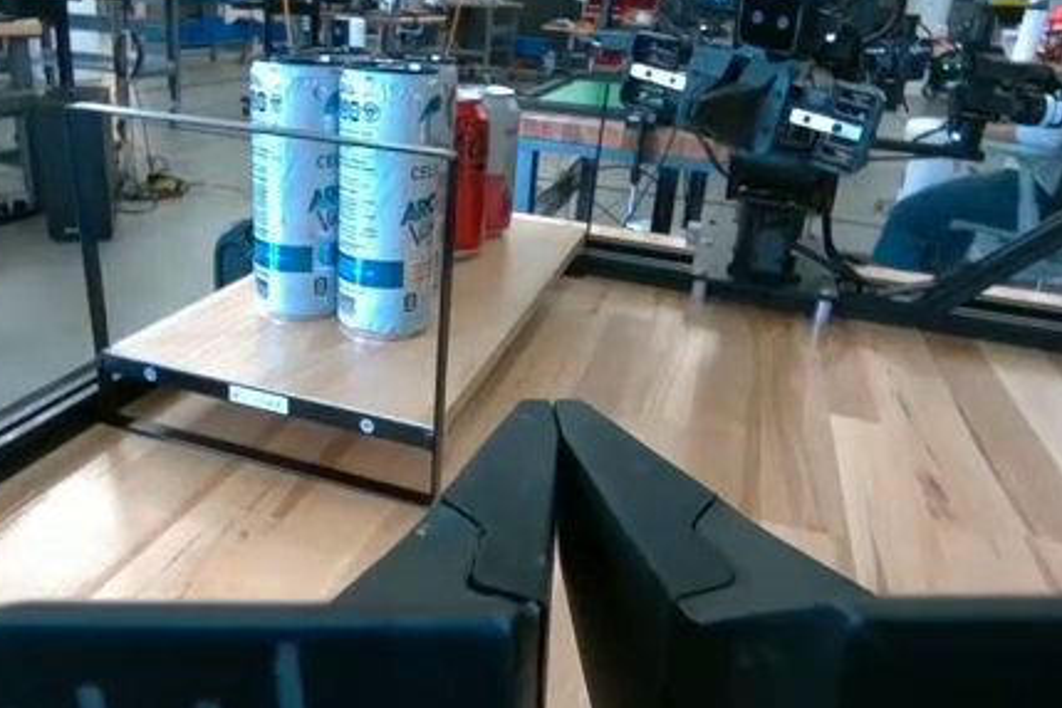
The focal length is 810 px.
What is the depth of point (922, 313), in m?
0.69
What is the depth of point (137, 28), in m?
3.82
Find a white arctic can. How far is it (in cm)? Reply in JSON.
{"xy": [397, 110], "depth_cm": 43.6}
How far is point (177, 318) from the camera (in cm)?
48.6
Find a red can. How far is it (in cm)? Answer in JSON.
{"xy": [481, 167], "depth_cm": 63.6}
